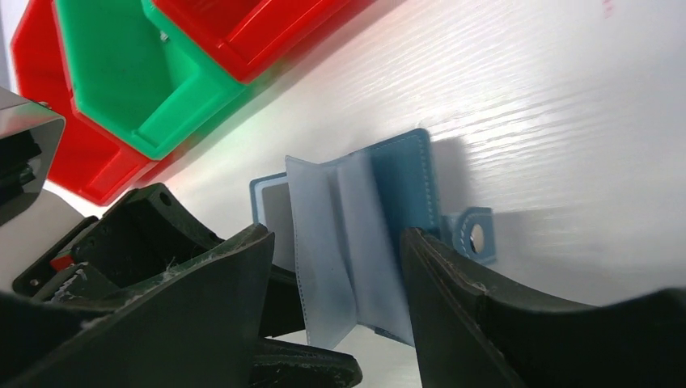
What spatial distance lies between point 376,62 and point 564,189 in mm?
119

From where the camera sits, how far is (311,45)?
230 mm

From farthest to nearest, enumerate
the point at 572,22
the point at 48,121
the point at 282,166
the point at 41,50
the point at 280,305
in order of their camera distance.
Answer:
1. the point at 41,50
2. the point at 282,166
3. the point at 280,305
4. the point at 572,22
5. the point at 48,121

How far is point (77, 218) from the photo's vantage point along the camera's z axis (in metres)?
0.151

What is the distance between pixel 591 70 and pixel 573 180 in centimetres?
4.7

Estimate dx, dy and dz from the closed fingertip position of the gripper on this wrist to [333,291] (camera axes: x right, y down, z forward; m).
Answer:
(-0.001, 0.031, 0.025)

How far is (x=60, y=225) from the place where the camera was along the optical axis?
14.1 cm

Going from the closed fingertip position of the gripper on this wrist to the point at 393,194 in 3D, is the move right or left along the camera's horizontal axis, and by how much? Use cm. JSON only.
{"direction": "right", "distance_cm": 2.8}

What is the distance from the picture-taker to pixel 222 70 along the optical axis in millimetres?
221

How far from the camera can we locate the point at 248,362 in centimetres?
12.3

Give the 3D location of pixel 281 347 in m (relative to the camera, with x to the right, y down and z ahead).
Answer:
(-0.024, 0.064, 0.143)

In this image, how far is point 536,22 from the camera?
157 millimetres

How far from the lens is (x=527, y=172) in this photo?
6.39 inches

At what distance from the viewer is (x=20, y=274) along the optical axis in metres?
0.121

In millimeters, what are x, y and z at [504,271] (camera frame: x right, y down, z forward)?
(80, 39, 170)

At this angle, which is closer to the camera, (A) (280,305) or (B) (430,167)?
(B) (430,167)

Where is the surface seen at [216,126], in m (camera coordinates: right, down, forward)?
(-0.104, -0.055, 0.291)

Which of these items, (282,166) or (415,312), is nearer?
(415,312)

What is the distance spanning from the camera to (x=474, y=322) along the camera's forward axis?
0.073 meters

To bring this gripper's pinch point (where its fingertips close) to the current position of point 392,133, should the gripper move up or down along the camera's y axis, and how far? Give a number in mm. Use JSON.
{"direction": "up", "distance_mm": 52}

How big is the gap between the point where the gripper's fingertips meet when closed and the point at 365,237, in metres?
0.032

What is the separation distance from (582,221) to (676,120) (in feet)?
0.164

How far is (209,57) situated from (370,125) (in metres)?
0.108

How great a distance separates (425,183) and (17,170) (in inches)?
6.16

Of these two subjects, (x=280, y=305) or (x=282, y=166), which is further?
(x=282, y=166)

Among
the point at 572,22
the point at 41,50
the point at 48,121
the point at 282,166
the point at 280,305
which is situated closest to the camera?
the point at 48,121

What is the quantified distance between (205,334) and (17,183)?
0.325 feet
